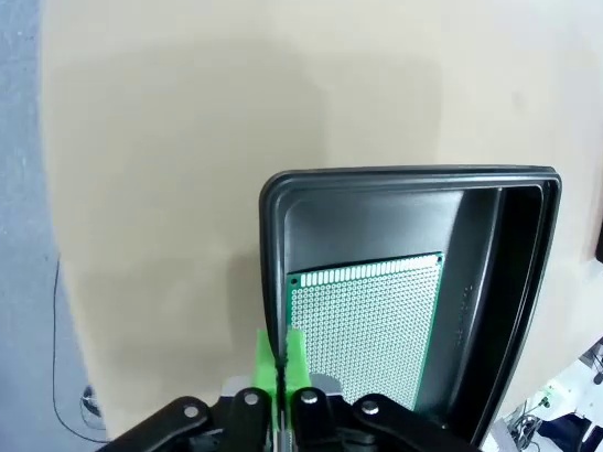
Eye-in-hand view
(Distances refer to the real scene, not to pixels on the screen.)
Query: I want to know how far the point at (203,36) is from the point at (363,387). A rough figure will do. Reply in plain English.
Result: 0.18 m
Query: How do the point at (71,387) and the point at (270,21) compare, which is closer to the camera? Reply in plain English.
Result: The closer one is the point at (270,21).
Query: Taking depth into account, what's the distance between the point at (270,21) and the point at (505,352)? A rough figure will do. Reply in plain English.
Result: I'd say 0.20 m.
